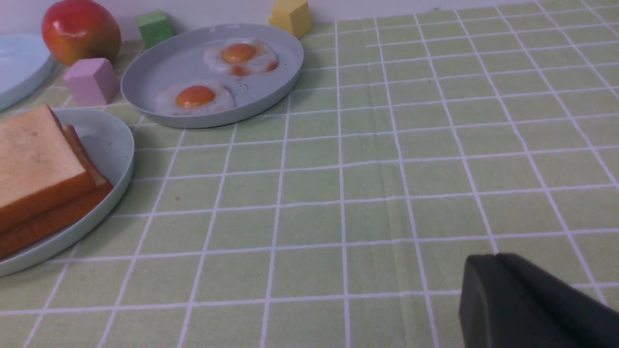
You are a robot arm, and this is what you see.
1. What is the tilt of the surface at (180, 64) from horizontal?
3 degrees.
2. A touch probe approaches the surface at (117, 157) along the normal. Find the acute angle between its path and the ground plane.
76 degrees.
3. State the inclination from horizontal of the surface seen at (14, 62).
5 degrees.
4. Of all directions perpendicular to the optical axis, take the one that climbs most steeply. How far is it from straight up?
43 degrees.
